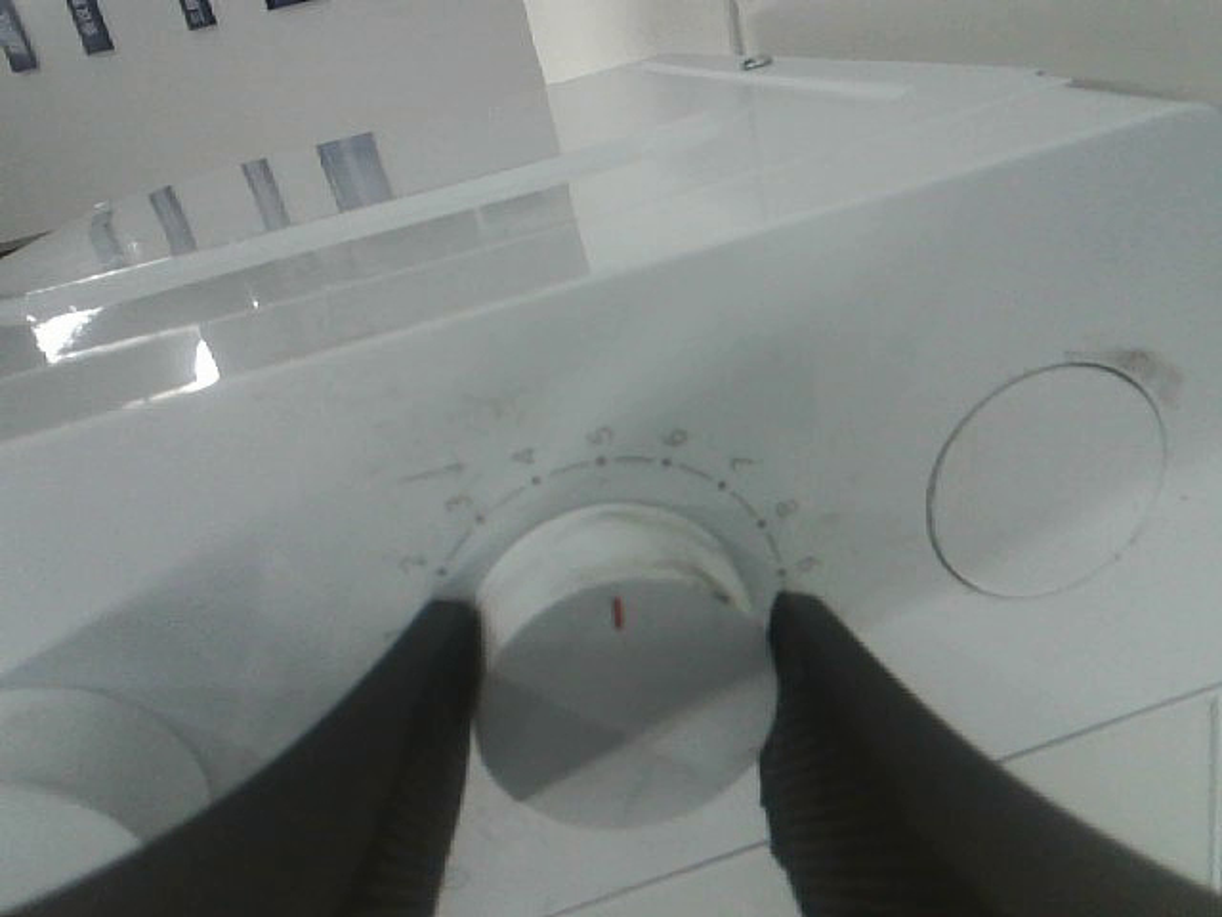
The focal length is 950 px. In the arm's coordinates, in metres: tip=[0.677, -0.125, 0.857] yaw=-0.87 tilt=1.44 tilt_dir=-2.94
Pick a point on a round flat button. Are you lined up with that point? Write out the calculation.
Round flat button: at (1049, 480)
Where the gripper would land if lowered straight down: (612, 670)
Gap right in the picture ≈ -0.009 m (measured in the arm's xy plane; from this camera angle, the point appears right of the landing spot)
Gap up in the picture ≈ -0.007 m (measured in the arm's xy plane; from this camera angle, the point appears above the landing spot)
Picture right, in the arm's axes = (cos(yaw), sin(yaw)) = (cos(-0.87), sin(-0.87)) = (0.645, -0.764)
Picture up, in the arm's axes = (-sin(yaw), cos(yaw)) = (0.764, 0.645)
Move = gap right × picture right + gap up × picture up = -0.009 × (0.645, -0.764) + (-0.007) × (0.764, 0.645) = (-0.011, 0.002) m
Goal = tip + move = (0.677, -0.125) + (-0.011, 0.002) = (0.666, -0.123) m
Length of the move = √((-0.011)² + 0.002²) = 0.011 m
Lined up (within 0.02 m)? 0.011 < 0.02, so yes
